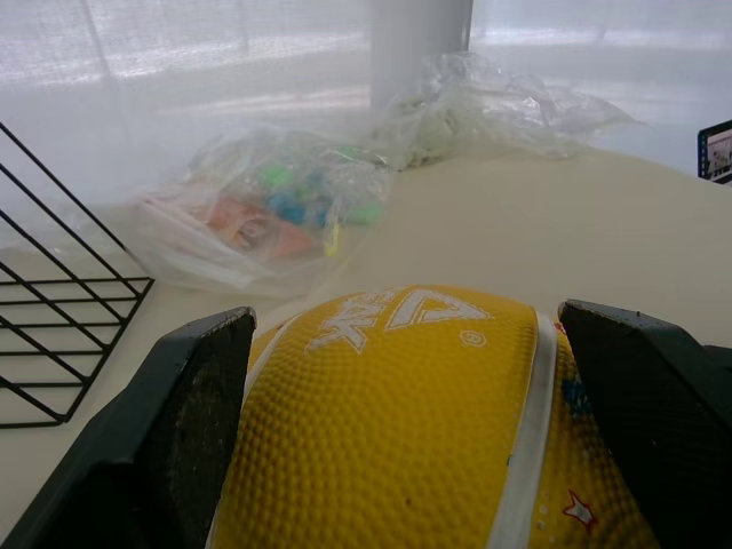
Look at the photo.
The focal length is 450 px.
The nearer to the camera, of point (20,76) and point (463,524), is point (463,524).
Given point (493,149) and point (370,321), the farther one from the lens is point (493,149).
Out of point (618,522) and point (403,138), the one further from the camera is point (403,138).
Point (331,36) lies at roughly 0.698 meters from the camera.
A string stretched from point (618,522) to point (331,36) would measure 0.758 meters.
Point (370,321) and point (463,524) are 0.048 meters apart.
